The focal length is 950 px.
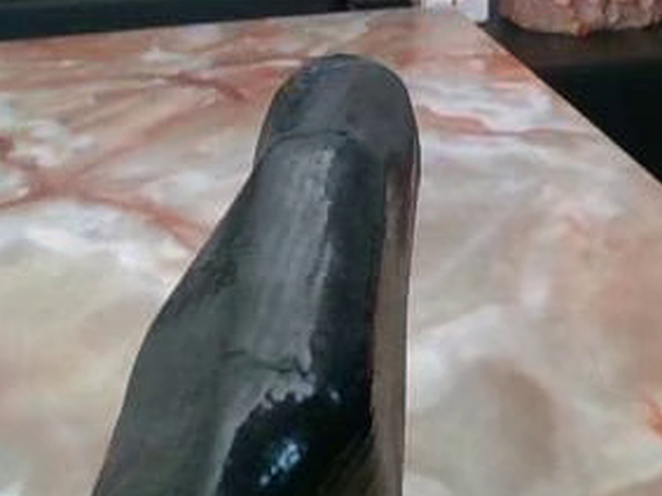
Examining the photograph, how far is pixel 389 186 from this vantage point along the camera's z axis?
0.237 feet

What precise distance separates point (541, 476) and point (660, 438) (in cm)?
4.1

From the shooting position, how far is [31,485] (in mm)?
311

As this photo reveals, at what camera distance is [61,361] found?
0.372 m

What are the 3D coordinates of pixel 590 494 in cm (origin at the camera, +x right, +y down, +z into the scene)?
(7.6, 7.1, 28.1)

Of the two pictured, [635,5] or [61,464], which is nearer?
[61,464]

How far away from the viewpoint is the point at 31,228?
0.484 metres

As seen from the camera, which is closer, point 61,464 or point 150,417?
point 150,417

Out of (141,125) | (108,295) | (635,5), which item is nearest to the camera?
(108,295)

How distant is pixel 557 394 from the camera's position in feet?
1.058

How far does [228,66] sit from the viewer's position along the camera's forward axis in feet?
2.416

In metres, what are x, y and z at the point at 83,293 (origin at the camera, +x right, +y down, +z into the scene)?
(-0.102, 0.018, 0.420)

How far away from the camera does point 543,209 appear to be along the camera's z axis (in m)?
0.450

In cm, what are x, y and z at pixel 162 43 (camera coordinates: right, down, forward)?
(-14.3, -17.5, 82.1)

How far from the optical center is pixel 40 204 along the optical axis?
0.511 metres

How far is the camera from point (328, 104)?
78 millimetres

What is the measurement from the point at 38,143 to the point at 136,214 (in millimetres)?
141

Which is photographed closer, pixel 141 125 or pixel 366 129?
pixel 366 129

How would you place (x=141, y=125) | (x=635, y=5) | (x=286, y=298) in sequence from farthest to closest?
(x=635, y=5) > (x=141, y=125) > (x=286, y=298)

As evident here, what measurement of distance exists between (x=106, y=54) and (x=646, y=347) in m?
0.573

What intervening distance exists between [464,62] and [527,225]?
29.1 centimetres

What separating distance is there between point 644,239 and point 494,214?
7.2 cm

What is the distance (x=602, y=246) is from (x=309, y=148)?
1.178ft
